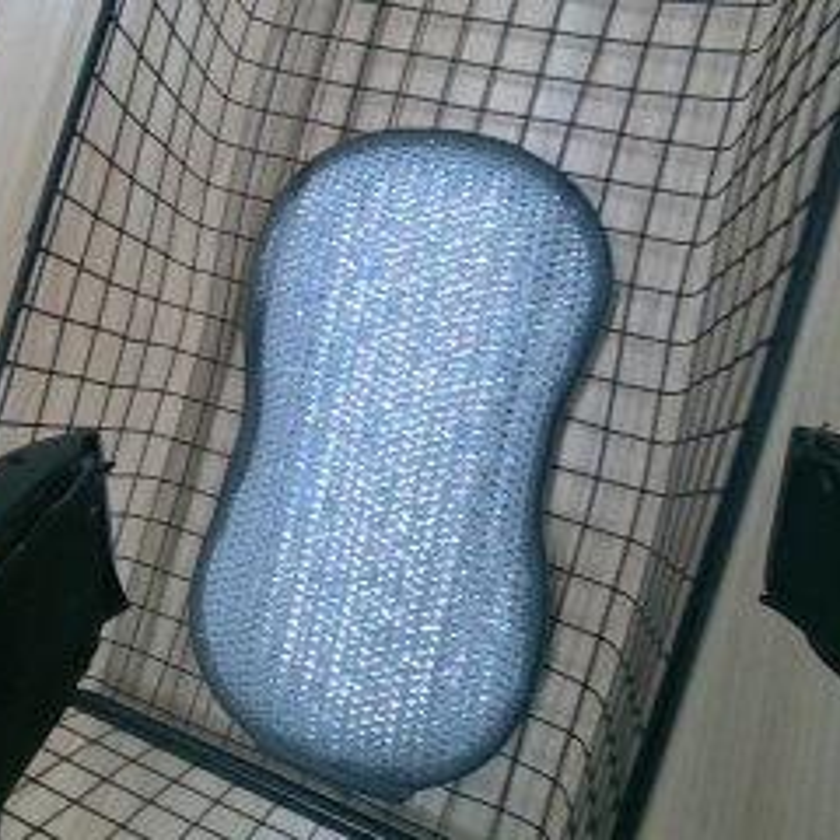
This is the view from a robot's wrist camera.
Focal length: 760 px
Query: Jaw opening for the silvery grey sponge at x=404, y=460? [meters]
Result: About 0.080 m.
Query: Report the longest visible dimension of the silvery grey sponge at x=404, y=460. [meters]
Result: around 0.171 m
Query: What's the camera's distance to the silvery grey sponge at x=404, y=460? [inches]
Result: Estimated at 7.6 in.
